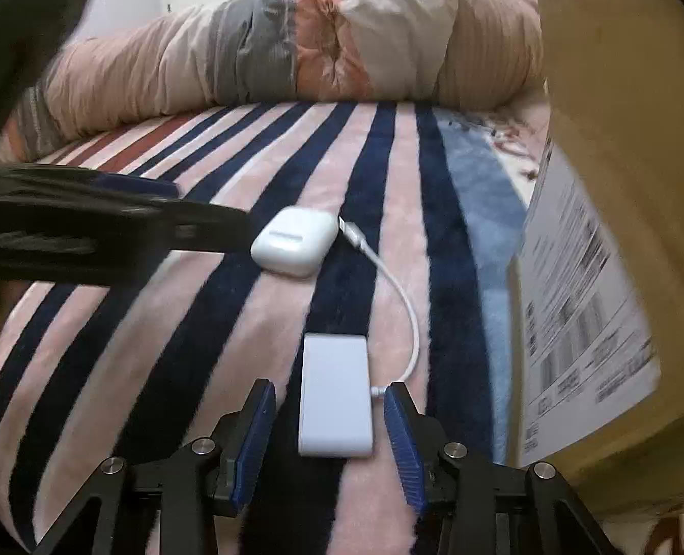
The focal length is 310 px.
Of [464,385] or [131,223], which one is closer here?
[131,223]

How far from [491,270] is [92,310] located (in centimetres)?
25.9

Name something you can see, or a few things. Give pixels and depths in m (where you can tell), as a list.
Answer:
- thin cable [402,299]
- flat white adapter [336,395]: 0.116 m

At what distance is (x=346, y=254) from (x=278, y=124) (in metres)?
0.30

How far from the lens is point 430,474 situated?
66 millimetres

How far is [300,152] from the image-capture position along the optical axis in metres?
0.31

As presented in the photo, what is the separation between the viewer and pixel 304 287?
172 millimetres

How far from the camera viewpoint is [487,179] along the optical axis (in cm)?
28.0

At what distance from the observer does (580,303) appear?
75mm

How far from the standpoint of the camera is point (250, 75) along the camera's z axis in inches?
17.32

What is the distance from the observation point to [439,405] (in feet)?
0.41

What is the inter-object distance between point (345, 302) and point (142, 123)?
0.61 meters

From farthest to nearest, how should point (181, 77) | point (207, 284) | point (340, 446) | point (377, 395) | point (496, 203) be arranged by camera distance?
1. point (181, 77)
2. point (496, 203)
3. point (207, 284)
4. point (377, 395)
5. point (340, 446)

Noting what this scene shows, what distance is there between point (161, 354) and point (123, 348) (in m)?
0.03

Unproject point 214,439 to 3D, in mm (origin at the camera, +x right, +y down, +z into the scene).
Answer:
(-37, 46, 76)

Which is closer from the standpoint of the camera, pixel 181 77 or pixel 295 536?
pixel 295 536

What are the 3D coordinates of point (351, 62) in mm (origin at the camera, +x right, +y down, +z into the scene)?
(21, -351, 423)

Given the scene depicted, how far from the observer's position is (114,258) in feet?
0.21
